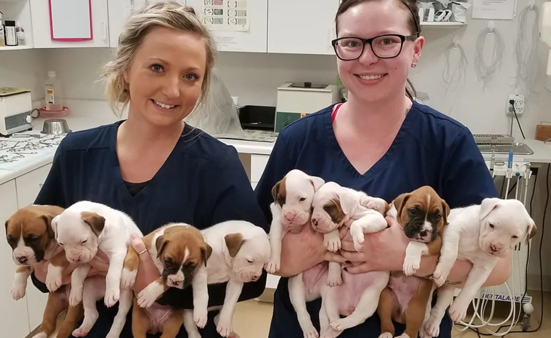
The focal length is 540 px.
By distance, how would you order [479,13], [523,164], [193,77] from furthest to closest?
[479,13], [523,164], [193,77]

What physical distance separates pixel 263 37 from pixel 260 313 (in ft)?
5.17

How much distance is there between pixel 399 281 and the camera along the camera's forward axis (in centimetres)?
121

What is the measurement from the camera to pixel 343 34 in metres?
1.21

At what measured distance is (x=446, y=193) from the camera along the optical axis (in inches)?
48.9

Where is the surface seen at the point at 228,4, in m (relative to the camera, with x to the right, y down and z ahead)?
(-0.26, -0.93, 3.05)

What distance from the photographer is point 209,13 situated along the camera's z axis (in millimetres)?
3104

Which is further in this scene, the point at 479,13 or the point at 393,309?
the point at 479,13

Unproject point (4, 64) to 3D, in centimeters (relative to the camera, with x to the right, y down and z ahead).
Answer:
(-165, -64, 336)

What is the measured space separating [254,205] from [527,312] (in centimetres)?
230

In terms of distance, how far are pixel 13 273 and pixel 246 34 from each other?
172 cm

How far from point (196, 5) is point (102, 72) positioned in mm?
1889

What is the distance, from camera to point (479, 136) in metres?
3.04

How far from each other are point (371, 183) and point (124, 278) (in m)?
0.58

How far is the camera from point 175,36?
1.18 meters

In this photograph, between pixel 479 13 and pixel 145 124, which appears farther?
pixel 479 13

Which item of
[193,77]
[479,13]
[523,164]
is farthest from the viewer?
[479,13]

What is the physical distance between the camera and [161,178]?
1233 mm

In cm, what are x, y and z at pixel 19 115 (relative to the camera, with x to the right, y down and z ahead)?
(-145, -30, 312)

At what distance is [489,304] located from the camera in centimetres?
322

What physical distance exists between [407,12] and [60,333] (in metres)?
1.04

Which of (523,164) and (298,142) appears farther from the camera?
(523,164)

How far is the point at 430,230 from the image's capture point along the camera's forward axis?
1.09 m
